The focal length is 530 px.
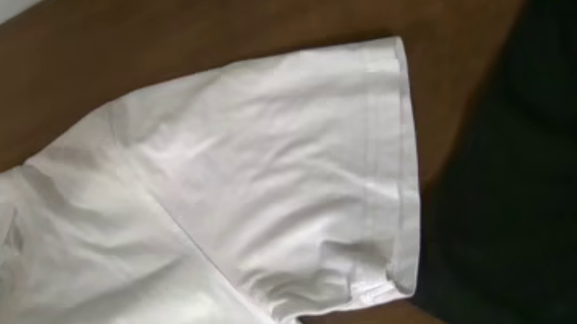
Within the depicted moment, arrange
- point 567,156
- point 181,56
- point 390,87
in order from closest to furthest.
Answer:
point 567,156
point 390,87
point 181,56

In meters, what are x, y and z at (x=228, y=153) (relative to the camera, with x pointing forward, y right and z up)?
(0.371, -0.043, 0.006)

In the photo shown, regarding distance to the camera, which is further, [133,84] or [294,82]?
[133,84]

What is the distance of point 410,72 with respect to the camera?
33.8cm

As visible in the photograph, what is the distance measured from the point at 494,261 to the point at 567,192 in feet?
0.17

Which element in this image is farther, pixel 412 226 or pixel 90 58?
pixel 90 58

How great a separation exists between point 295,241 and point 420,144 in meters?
0.10

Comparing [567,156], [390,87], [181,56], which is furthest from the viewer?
[181,56]

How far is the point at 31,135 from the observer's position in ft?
1.43

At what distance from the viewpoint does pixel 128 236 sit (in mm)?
393

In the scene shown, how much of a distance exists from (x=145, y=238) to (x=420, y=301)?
197 mm

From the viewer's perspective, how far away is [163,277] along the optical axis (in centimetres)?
37.9

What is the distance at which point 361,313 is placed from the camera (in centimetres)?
33.0

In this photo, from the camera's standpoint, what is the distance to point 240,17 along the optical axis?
14.98 inches

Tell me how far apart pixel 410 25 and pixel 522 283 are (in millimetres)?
163

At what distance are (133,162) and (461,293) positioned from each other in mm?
243

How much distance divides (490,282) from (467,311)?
21mm

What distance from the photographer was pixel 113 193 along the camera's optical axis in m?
0.40

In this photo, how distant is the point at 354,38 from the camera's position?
0.35 meters

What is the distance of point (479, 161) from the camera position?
318 millimetres

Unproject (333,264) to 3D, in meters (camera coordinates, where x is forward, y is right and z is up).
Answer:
(0.339, 0.027, -0.065)

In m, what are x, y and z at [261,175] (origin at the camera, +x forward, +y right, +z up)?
(0.361, -0.019, -0.010)
